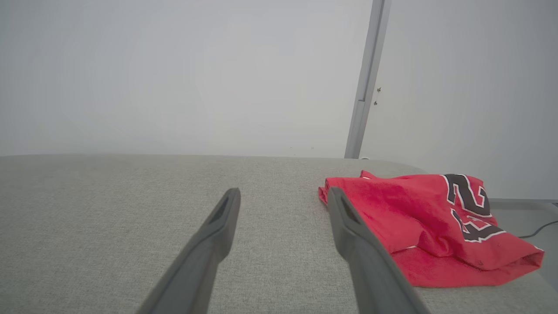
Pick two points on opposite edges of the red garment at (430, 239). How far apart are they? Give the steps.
Real span ≈ 13.5 cm
Opposite edges: (428, 286), (433, 174)
Span in pixels = √((433 − 428)² + (286 − 174)²) = 112 px
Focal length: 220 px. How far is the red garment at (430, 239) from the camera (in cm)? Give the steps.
Distance = focal length × real span / span in pixels = 220 × 13.5 / 112 = 26.5 cm
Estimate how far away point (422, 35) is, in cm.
60.1
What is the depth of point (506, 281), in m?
0.22
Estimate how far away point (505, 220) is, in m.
0.81
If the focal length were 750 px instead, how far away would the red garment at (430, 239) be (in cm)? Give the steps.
Distance = focal length × real span / span in pixels = 750 × 13.5 / 112 = 90.4 cm
